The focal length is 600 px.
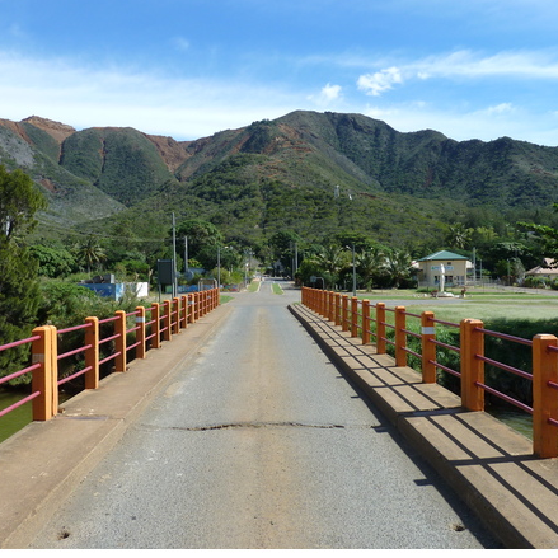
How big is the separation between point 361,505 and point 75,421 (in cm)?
363

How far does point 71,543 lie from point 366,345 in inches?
445

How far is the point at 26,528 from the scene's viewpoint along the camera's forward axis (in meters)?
4.03

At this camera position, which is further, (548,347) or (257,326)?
(257,326)

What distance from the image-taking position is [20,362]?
24.8 metres

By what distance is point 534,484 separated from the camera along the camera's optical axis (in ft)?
15.1

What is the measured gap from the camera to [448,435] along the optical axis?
19.9ft

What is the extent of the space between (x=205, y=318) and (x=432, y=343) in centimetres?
1875

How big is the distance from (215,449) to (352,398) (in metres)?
3.14

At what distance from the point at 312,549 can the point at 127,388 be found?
567cm

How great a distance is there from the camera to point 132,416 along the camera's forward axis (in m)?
7.52

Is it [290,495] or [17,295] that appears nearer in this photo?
[290,495]

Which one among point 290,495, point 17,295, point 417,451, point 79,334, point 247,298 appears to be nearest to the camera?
point 290,495

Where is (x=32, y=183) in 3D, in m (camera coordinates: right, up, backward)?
(-15.27, 5.90, -36.71)

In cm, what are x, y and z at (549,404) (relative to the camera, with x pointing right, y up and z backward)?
(229, -106, -517)

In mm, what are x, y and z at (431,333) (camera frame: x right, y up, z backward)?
(2263, -811, -8999)

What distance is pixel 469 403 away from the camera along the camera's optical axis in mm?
7179

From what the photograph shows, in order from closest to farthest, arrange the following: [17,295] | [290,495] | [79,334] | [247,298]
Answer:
[290,495]
[79,334]
[17,295]
[247,298]

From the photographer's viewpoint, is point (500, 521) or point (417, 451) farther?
point (417, 451)

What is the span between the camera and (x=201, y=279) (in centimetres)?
7738

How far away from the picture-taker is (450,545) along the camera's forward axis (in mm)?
3983

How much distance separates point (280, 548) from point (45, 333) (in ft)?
12.5

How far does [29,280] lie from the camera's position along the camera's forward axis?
29354mm
